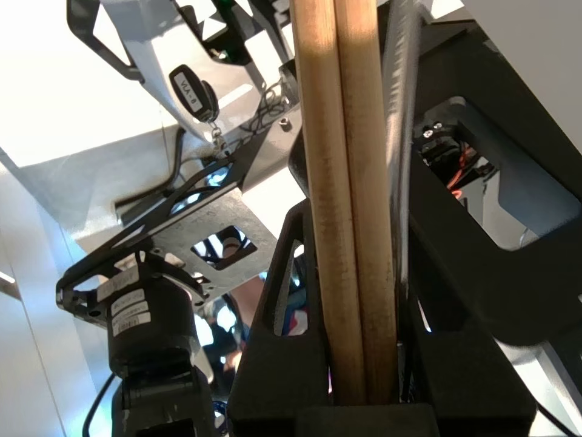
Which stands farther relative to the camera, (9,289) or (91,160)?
(91,160)

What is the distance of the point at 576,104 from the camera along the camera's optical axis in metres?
0.144

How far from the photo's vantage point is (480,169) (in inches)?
17.25

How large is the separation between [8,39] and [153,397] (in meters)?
0.722

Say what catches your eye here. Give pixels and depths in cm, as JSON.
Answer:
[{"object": "dark key fob", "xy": [193, 92], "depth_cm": 39.2}]

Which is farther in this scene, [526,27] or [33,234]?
[33,234]

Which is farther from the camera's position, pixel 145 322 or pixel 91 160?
pixel 91 160

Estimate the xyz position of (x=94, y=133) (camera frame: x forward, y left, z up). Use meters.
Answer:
(1.016, 0.497, 0.214)

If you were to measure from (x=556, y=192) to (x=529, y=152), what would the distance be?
0.106ft

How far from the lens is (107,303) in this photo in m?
0.396

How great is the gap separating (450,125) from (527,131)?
0.157 meters

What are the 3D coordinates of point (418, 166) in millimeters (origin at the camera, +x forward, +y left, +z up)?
(297, -97, 39)

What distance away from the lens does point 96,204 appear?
1.275 m

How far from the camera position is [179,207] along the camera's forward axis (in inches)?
14.79

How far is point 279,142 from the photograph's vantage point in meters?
0.370

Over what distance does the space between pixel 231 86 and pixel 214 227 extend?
1.309 ft

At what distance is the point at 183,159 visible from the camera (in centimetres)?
126.9

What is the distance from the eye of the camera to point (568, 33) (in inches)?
5.49
